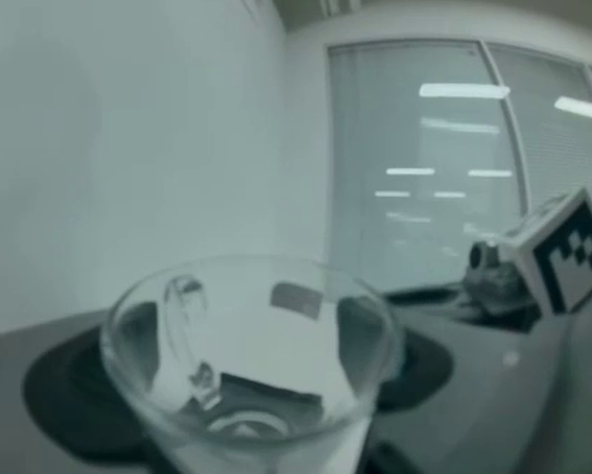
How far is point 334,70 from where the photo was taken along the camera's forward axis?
3.662ft

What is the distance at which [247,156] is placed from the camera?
2.540 ft

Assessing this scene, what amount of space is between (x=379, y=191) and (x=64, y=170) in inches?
45.82

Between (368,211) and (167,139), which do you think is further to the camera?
(368,211)

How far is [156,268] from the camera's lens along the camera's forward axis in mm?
418

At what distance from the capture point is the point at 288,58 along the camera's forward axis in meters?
1.161

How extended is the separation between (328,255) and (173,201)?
31.79 inches

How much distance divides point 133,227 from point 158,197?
9.2cm

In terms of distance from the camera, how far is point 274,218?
107.9 centimetres

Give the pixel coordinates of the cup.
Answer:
(246, 382)

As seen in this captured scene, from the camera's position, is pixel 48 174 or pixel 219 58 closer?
pixel 48 174

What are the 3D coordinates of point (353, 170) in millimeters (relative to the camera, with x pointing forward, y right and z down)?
(1083, 310, -336)

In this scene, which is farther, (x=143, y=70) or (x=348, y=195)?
(x=348, y=195)

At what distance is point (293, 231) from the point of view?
1110 mm

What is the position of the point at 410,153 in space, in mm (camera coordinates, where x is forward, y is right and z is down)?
(1021, 605, -404)

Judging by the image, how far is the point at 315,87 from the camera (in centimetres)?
111.2

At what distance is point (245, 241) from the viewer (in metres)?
0.807

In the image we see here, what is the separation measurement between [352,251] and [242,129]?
0.758 meters
